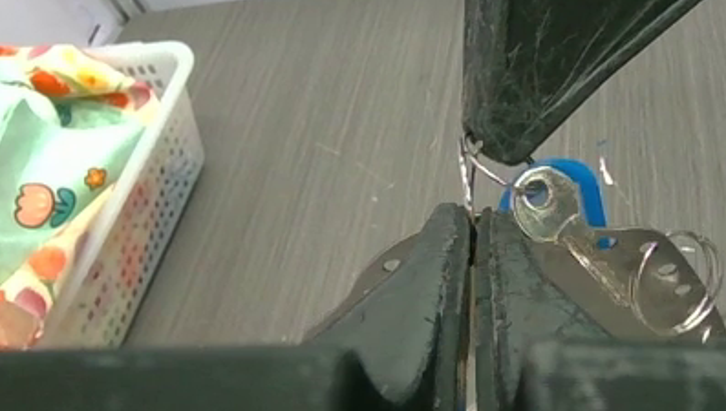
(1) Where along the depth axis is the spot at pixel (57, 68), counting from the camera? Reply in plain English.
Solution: Looks like 26.4 in.
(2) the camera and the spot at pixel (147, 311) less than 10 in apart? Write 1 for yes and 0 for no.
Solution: 0
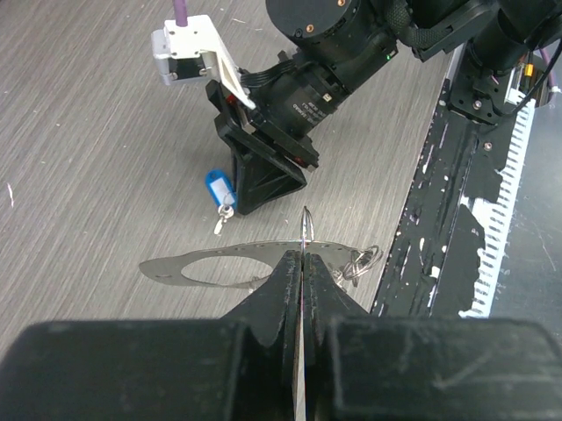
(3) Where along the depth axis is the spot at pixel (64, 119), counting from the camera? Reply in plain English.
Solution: Looks like 16.1 in.
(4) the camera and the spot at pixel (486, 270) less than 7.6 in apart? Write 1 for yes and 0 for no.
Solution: 0
